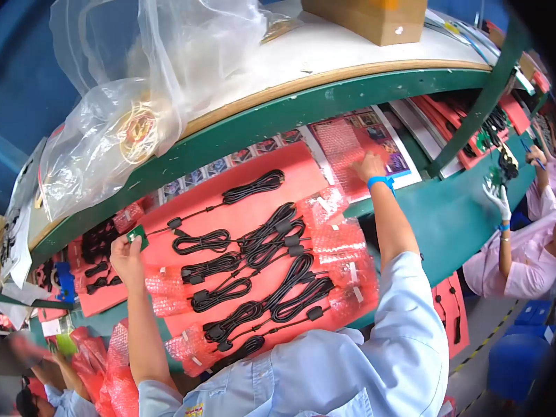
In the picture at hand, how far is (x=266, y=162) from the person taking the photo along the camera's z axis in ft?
1.609

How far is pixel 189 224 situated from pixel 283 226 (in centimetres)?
22.5

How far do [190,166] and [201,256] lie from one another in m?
0.282

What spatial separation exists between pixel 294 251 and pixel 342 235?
107mm

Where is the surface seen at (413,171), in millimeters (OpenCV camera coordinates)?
(453, -126, 597)

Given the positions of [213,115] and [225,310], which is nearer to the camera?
[213,115]

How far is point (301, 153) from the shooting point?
0.498 metres

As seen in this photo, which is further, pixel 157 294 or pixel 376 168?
pixel 376 168

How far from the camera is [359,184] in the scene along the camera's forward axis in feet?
2.005

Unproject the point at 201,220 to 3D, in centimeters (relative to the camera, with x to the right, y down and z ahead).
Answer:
(-17.5, 2.8, 47.1)

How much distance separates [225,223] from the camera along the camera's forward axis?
46.5 cm

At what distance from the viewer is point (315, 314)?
38.9 cm

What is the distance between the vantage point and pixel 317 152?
0.663 metres

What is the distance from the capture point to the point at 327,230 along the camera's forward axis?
440mm

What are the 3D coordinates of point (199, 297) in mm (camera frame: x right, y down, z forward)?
(-164, 190, 404)

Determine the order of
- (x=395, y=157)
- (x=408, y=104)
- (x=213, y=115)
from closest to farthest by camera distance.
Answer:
(x=213, y=115)
(x=395, y=157)
(x=408, y=104)

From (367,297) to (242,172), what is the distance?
398mm

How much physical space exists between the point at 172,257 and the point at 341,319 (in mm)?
412

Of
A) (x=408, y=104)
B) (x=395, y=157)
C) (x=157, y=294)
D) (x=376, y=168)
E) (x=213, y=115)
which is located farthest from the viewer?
(x=408, y=104)

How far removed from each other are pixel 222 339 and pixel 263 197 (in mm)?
328

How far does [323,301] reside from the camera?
40.7 centimetres

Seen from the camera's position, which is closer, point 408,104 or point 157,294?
point 157,294

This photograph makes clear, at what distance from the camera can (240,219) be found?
0.466 metres
